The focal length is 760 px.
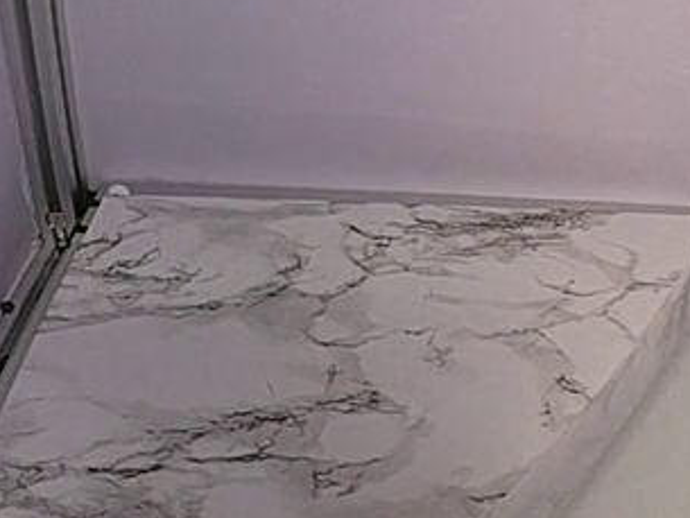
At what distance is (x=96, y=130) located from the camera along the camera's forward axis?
0.465 m

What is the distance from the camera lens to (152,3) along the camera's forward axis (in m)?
0.418

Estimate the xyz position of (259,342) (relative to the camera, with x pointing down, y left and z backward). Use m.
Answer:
(0.039, 0.040, -0.350)

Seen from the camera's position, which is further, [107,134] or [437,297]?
[107,134]

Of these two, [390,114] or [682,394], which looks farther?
[390,114]

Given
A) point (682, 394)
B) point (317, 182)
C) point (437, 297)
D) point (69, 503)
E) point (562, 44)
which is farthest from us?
point (317, 182)

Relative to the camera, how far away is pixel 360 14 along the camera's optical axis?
422 millimetres

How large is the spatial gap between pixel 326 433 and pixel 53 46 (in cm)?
28.2

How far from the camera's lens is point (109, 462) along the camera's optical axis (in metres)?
0.288

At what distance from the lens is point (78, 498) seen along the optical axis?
0.897 feet

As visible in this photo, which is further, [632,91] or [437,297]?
[632,91]

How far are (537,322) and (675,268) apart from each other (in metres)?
0.103

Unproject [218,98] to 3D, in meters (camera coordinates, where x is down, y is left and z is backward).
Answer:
(-0.097, 0.077, -0.452)

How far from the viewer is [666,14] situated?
0.412m

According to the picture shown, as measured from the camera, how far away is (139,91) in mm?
451

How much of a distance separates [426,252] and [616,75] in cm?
16.4

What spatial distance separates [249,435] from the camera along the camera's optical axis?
0.304m

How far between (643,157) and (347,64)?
20.1 cm

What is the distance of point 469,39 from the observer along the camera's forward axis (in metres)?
0.428

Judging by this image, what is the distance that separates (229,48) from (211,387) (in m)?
0.210

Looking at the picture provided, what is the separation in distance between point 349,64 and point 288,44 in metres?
0.038

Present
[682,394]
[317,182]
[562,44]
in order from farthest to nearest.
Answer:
[317,182] → [562,44] → [682,394]

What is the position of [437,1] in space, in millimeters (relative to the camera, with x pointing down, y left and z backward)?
(-146, -53, -415)
